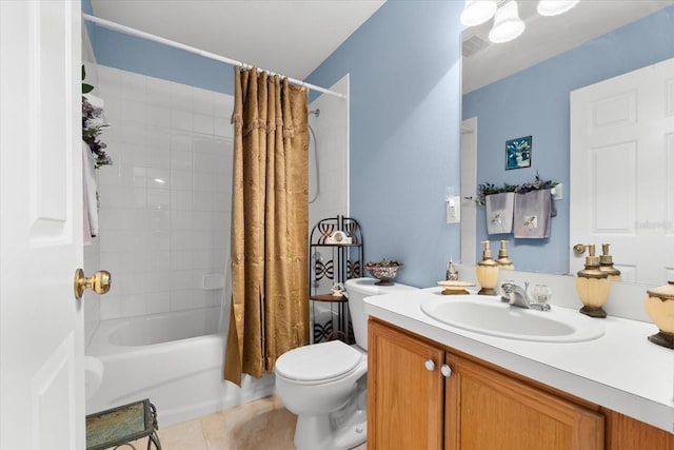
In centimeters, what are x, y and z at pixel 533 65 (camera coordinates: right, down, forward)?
(75, -61, 117)

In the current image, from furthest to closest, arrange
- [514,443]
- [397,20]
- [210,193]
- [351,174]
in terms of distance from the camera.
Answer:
[210,193], [351,174], [397,20], [514,443]

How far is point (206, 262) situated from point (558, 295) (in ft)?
7.95

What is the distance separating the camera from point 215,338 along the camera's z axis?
1.86 metres

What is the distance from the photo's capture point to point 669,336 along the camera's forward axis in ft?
2.29

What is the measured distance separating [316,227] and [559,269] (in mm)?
1577

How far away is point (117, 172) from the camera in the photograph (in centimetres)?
225

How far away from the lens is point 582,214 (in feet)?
3.32

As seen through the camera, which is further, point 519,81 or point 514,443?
point 519,81

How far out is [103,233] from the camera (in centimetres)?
220

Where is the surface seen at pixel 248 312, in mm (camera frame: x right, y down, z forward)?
(-548, 538, 1887)

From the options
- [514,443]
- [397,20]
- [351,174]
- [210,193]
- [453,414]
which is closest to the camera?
[514,443]

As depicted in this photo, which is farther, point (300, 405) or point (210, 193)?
point (210, 193)

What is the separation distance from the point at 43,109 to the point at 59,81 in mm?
105

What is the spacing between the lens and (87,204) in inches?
42.6

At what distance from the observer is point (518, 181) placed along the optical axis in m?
1.21

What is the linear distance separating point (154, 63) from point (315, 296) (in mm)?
2162

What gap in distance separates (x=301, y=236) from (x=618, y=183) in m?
1.59

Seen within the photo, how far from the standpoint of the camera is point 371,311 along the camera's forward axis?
1117 mm

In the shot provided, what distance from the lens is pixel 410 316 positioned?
946 millimetres

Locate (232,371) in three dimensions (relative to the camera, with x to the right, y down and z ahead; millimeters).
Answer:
(-622, 869, 1819)

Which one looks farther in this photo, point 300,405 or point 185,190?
point 185,190

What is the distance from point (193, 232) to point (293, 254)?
1051 mm
